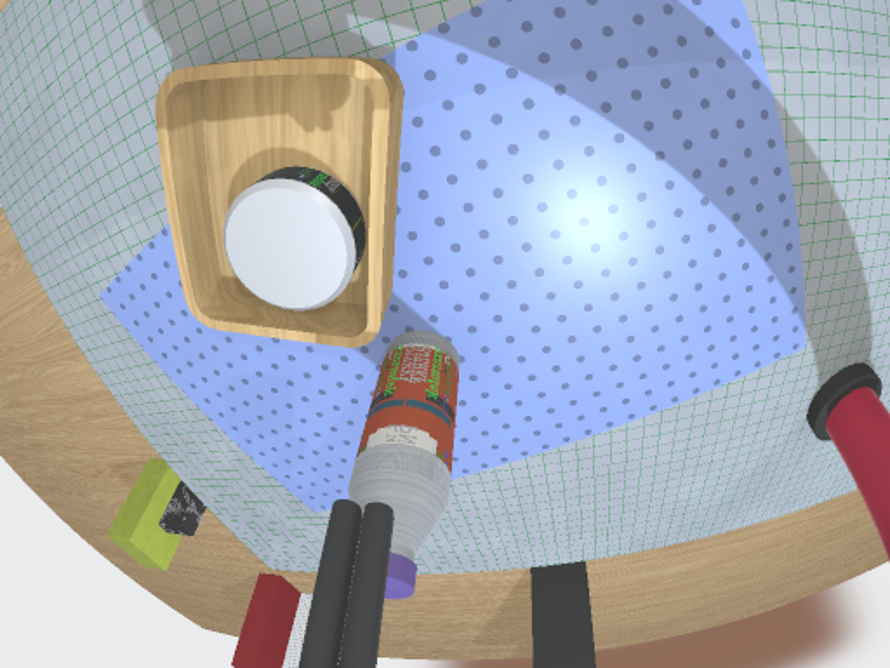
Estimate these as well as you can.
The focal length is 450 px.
Q: how far r the fingers from the bottle
Tell me briefly.
A: Looks like 11.3 centimetres.
Q: Robot, how far forward along the gripper's axis is the tray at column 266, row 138 from your fingertips? Tell me briefly.
A: Around 19.3 centimetres to go.
Q: Relative to my fingertips, how far to the side is the can? Tell me briefly.
A: Estimate: 6.8 centimetres left.
Q: What is the lateral distance, with direction, from the gripper tips to the tray? Tell me briefly.
A: About 9.2 centimetres left, I think.
Q: How far should the end effector advance along its axis to be level with the spot at column 317, row 432? Tell me briefly.
A: 19.4 centimetres.
Q: Looking at the fingertips, which is closer: the spot at column 480, row 54 or the spot at column 416, row 545? Tell me briefly.
A: Pretty sure it's the spot at column 416, row 545.
